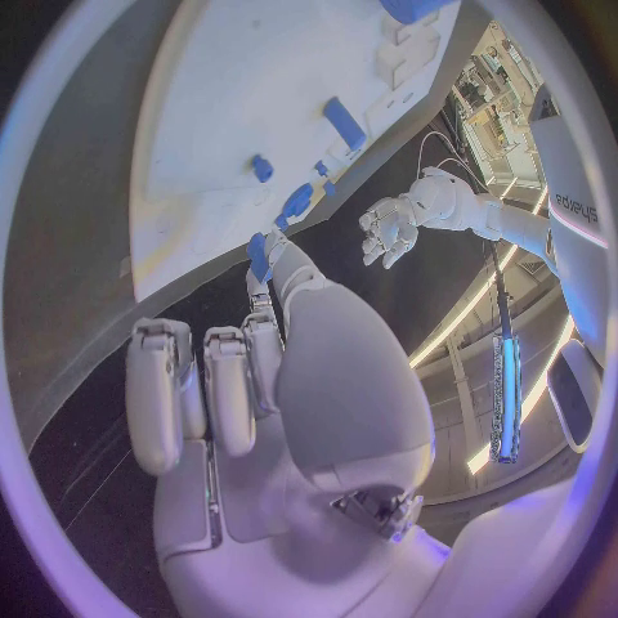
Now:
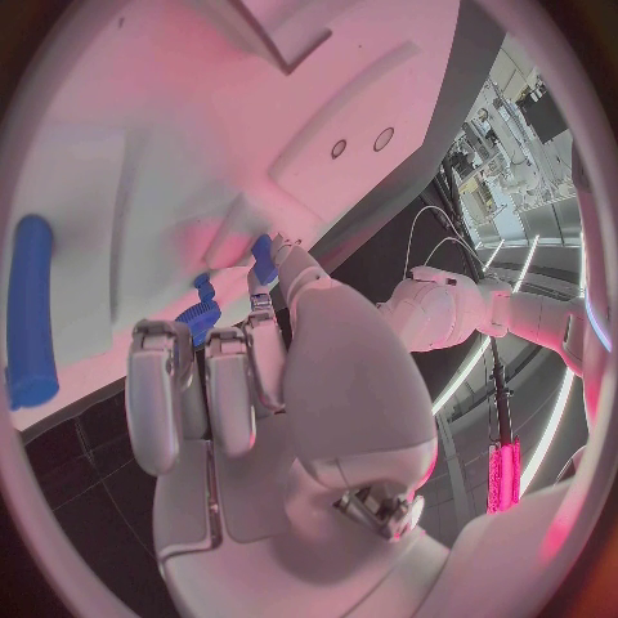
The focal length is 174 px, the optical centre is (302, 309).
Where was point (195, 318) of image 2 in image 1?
[305, 191]
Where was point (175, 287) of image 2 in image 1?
[310, 164]
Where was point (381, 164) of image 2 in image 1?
[403, 109]
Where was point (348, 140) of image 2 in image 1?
[393, 102]
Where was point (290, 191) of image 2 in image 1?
[368, 122]
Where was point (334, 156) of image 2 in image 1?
[386, 108]
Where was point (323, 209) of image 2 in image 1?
[374, 132]
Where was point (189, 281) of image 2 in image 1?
[315, 162]
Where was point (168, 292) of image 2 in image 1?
[306, 166]
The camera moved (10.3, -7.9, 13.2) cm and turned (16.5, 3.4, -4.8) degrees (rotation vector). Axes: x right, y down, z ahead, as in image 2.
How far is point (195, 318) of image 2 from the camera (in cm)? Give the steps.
In image 1: (305, 191)
Lens distortion: too large to triangulate
Depth ~ 15.1 cm
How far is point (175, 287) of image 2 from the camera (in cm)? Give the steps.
In image 1: (310, 164)
Lens distortion: too large to triangulate
Depth ~ 11.0 cm
